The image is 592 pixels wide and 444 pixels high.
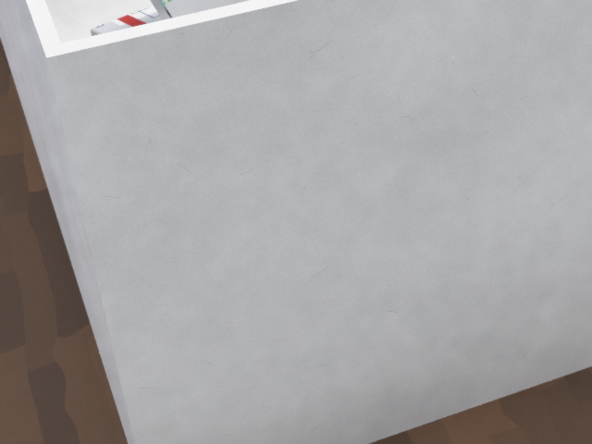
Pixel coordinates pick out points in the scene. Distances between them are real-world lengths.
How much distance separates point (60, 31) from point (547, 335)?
0.355 meters

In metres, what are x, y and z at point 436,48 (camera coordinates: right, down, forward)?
(0.039, -0.048, 0.287)

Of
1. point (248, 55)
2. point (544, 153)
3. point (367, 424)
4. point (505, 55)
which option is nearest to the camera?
point (248, 55)

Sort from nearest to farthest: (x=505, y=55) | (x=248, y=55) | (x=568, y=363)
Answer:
1. (x=248, y=55)
2. (x=505, y=55)
3. (x=568, y=363)

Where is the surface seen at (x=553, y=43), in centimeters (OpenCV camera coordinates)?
(7.5, -5.2, 30.3)

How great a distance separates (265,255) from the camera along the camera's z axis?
1.049 feet

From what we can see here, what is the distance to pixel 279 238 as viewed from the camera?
1.039ft

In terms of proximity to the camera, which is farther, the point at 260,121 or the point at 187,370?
the point at 187,370

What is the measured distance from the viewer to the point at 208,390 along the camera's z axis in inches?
14.06

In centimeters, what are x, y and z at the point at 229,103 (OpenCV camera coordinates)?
(-1.7, -3.1, 27.3)

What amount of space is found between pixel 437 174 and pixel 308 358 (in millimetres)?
86

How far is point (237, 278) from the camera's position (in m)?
0.322

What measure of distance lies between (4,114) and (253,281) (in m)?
0.298

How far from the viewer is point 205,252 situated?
309 millimetres

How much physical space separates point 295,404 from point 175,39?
17.5cm

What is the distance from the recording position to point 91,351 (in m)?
0.457

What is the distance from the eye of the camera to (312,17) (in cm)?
26.4

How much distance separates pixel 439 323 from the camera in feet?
1.252

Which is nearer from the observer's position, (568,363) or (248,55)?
(248,55)

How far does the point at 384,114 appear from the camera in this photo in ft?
0.974

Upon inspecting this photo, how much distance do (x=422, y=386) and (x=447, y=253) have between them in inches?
2.99

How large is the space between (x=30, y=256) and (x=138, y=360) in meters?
0.185
